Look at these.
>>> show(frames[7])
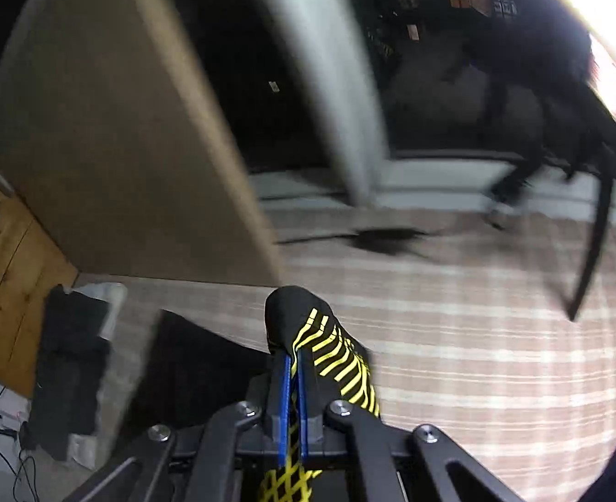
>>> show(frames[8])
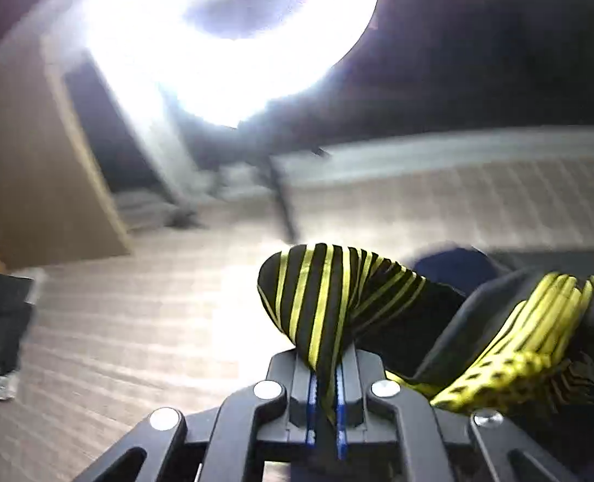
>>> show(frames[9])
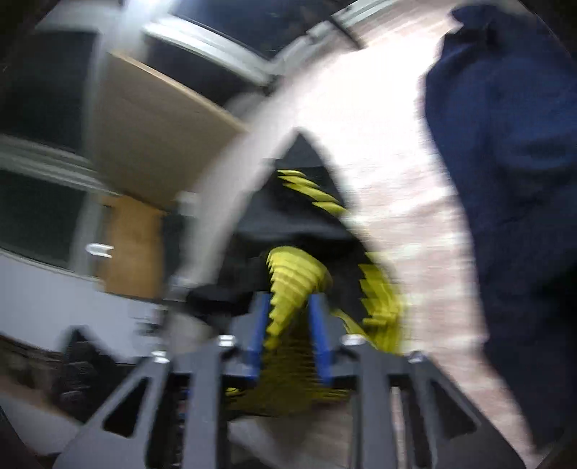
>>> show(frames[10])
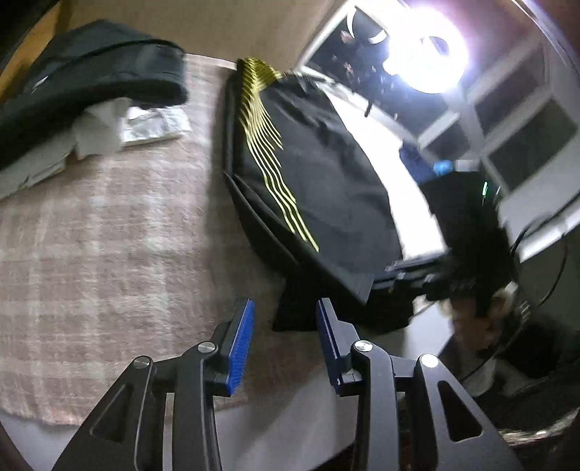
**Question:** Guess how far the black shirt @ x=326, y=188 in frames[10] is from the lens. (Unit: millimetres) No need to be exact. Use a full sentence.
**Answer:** The distance between the camera and the black shirt @ x=326, y=188 in frames[10] comes out to 218 millimetres.

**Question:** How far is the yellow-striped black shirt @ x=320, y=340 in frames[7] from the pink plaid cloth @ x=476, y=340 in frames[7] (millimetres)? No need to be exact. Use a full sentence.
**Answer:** Going straight from the yellow-striped black shirt @ x=320, y=340 in frames[7] to the pink plaid cloth @ x=476, y=340 in frames[7] covers 191 millimetres.

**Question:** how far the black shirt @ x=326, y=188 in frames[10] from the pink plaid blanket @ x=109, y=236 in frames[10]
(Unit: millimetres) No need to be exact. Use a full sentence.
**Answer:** As the crow flies, the black shirt @ x=326, y=188 in frames[10] to the pink plaid blanket @ x=109, y=236 in frames[10] is 195 millimetres.

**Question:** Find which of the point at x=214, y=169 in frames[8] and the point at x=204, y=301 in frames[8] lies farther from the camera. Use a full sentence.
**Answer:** Seen from the camera, of the point at x=214, y=169 in frames[8] and the point at x=204, y=301 in frames[8] the further one is the point at x=214, y=169 in frames[8].

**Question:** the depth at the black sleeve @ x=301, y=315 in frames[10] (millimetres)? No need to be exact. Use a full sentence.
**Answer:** The depth at the black sleeve @ x=301, y=315 in frames[10] is 146 millimetres.

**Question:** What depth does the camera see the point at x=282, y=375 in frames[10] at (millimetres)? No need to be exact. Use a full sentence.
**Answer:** From where the picture was taken, the point at x=282, y=375 in frames[10] is about 126 millimetres away.

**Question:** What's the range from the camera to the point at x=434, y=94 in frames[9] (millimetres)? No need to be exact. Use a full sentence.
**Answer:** The point at x=434, y=94 in frames[9] is at a depth of 158 millimetres.

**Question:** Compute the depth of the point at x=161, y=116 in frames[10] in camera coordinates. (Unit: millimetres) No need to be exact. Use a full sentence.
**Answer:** Measured from the camera, the point at x=161, y=116 in frames[10] is 158 millimetres away.

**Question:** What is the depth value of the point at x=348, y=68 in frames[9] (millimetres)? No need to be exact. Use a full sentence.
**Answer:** The camera is separated from the point at x=348, y=68 in frames[9] by 268 millimetres.

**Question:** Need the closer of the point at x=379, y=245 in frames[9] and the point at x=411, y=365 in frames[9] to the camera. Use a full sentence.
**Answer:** Comparing the point at x=379, y=245 in frames[9] and the point at x=411, y=365 in frames[9], the smaller distance from the camera belongs to the point at x=411, y=365 in frames[9].

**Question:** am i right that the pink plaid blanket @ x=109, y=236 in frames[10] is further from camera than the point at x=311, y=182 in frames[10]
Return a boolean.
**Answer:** False

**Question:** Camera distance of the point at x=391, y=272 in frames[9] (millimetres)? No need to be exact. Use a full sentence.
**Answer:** The camera is separated from the point at x=391, y=272 in frames[9] by 179 millimetres.

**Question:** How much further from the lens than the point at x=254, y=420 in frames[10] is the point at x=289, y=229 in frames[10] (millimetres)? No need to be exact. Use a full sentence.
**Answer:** Measured from the camera, the point at x=289, y=229 in frames[10] sits behind the point at x=254, y=420 in frames[10] by 51 millimetres.

